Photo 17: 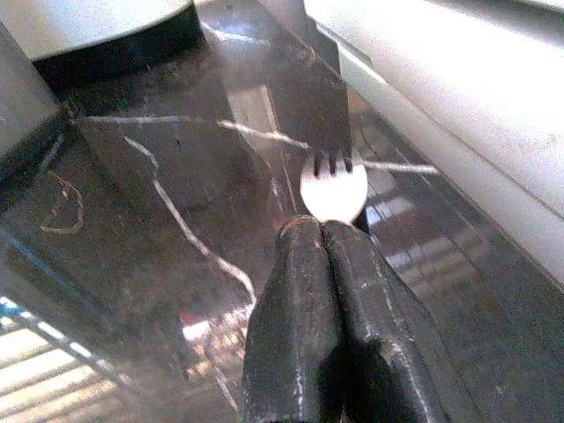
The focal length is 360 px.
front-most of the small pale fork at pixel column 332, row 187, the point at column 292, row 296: The point at column 292, row 296
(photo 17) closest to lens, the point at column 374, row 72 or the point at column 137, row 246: The point at column 137, row 246
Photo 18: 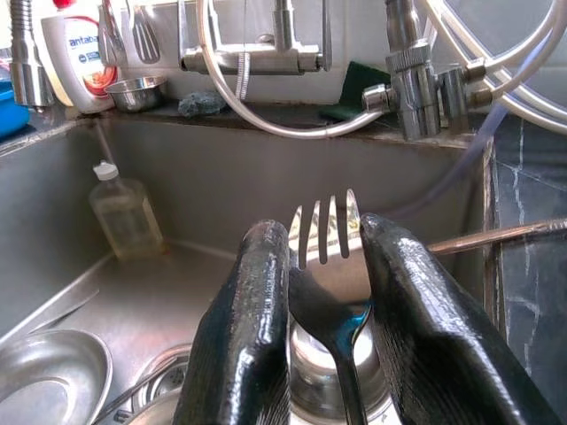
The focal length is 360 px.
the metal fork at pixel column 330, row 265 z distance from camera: 3.8 in
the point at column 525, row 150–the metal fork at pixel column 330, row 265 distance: 10.6 in
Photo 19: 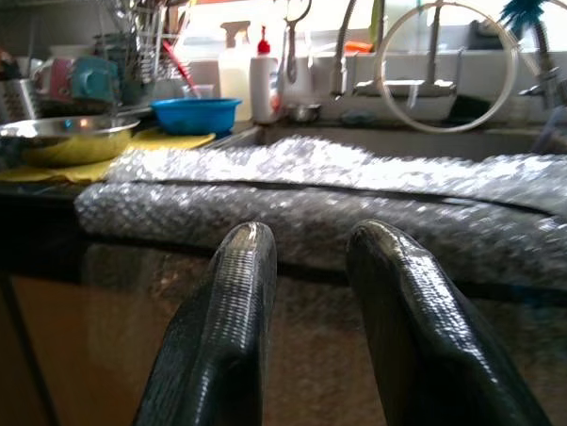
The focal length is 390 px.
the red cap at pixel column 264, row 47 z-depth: 30.3 in
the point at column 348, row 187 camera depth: 11.3 in
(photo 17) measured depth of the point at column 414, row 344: 2.2 in
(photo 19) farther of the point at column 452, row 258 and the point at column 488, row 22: The point at column 488, row 22
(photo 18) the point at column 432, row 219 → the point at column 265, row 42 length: 10.6 in
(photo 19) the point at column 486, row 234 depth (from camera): 9.7 in
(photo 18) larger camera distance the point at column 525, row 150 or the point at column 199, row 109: The point at column 199, row 109
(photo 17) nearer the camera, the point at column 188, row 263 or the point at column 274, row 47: The point at column 188, row 263
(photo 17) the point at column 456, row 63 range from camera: 7.1 in
